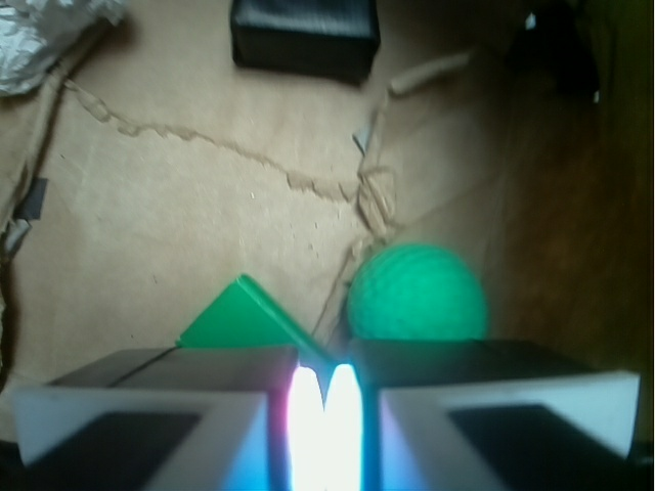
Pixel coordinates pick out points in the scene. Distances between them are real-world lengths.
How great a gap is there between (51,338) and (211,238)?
2.34 inches

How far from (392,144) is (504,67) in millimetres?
55

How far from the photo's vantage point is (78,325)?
103mm

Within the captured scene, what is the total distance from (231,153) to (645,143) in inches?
4.67

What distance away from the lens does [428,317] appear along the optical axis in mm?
83

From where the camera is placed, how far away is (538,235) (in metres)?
0.117

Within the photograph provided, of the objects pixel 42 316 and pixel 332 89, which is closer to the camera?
pixel 42 316

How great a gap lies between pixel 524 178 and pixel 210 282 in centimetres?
11.8

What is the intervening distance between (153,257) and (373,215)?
0.076 meters

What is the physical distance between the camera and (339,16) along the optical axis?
0.324ft

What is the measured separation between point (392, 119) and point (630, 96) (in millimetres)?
68

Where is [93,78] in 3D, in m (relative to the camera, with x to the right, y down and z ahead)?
(-0.073, -0.058, 0.107)

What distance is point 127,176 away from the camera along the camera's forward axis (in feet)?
0.356

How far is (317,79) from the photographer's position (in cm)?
12.1

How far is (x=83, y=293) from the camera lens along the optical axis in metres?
0.104

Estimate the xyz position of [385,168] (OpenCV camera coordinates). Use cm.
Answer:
(2.7, -3.0, 12.1)

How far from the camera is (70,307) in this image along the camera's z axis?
0.103 m

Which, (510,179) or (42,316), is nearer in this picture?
(42,316)

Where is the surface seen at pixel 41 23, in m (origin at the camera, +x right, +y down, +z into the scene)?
(-0.075, -0.063, 0.082)

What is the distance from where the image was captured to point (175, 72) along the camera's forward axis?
0.371 ft
